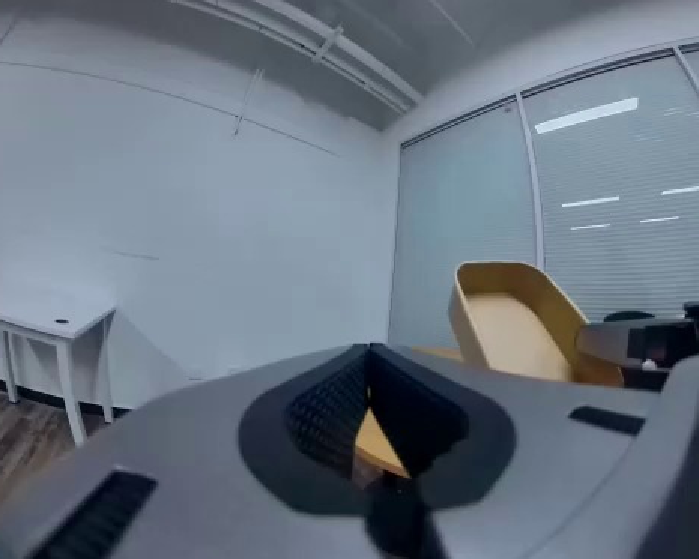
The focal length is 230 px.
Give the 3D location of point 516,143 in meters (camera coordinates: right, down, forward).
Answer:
(1.019, -0.796, 1.005)

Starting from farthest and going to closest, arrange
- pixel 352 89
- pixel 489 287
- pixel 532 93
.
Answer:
pixel 352 89 → pixel 532 93 → pixel 489 287

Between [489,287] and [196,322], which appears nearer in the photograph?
[489,287]

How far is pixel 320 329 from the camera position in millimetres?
1728

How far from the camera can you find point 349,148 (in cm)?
174.2

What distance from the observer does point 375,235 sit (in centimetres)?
193.7

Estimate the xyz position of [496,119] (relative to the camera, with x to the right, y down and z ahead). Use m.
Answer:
(0.978, -1.032, 1.081)

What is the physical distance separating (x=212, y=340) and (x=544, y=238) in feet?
6.54

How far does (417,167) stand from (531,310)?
172.7 cm

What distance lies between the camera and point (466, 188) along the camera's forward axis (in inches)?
50.91

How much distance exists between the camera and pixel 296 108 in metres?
1.45

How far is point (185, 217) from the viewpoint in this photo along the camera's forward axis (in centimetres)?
116.2

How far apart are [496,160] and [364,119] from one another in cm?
131.8

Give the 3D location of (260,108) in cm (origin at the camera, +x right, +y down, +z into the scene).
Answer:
(-67.1, -119.8, 129.9)

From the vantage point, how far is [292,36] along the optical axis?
97.0 cm

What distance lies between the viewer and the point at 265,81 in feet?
4.19

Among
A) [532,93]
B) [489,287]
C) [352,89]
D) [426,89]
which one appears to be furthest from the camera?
[352,89]

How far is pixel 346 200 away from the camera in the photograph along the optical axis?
176.9 centimetres

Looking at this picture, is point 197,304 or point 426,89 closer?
point 197,304

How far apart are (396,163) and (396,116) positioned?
0.54 metres

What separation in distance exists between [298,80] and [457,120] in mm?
1342

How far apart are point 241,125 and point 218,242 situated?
2.676 feet

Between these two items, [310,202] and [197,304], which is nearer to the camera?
[197,304]
